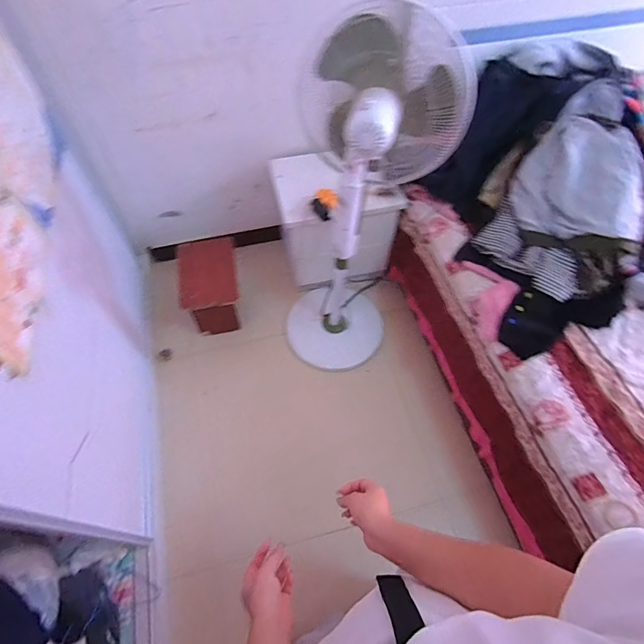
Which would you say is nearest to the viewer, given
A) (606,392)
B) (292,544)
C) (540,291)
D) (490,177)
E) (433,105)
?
(433,105)

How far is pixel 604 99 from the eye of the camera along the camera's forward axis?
1325 millimetres

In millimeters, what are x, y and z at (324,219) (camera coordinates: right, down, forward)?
(6, -378, 1471)

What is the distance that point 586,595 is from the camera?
1.072ft

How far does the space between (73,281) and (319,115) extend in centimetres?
81.4

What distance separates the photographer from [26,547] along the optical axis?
107.5cm

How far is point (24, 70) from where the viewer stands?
1039mm

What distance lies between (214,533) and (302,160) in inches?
60.73

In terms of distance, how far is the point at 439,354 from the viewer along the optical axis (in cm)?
161.6

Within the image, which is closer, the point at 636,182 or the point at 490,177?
the point at 636,182

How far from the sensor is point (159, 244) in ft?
6.058

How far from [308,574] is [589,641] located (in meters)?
1.611

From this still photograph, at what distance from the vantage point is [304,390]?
184.1 cm

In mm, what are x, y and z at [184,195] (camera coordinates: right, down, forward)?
(-630, -577, 1805)

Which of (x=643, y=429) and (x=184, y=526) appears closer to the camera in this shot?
(x=643, y=429)

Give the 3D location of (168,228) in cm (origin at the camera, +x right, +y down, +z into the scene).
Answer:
(-71.6, -43.6, 184.0)

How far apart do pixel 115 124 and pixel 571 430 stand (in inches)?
70.59

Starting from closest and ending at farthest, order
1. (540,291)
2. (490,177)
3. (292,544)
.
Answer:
(540,291) < (490,177) < (292,544)

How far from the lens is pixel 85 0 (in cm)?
117.9

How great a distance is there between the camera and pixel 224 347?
5.828 ft

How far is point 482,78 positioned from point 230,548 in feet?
6.784

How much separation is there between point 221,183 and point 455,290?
1172 mm
